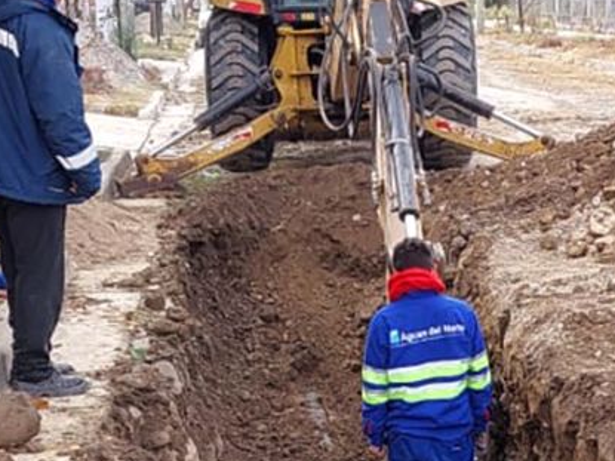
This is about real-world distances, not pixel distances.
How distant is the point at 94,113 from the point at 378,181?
9.30m

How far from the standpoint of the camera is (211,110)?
393 inches

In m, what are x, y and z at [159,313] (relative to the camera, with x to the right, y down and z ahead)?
(-0.79, 0.44, 7.05)

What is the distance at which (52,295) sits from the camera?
5372 mm

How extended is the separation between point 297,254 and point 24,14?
185 inches

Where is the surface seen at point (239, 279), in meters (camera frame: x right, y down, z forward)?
(-0.48, 0.35, 9.32)

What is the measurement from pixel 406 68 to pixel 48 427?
3.02 meters

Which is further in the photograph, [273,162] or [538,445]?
[273,162]

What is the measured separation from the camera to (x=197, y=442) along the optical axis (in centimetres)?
601

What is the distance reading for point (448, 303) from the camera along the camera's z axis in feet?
17.7

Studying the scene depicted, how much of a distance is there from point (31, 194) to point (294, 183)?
531 centimetres

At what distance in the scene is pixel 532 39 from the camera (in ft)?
110

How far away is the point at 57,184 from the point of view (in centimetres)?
520

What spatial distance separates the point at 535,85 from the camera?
21.2 m

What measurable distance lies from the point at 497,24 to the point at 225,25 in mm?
32491

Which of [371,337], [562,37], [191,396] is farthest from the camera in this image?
[562,37]

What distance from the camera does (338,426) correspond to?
720cm

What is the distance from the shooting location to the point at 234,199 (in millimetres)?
10022

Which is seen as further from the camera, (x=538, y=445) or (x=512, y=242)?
(x=512, y=242)

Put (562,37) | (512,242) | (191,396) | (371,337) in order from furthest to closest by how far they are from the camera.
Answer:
(562,37) → (512,242) → (191,396) → (371,337)

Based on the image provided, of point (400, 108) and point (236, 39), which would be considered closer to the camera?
point (400, 108)

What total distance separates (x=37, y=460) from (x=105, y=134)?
9.30 m

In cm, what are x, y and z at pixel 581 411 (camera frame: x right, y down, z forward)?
(105, 69, 494)
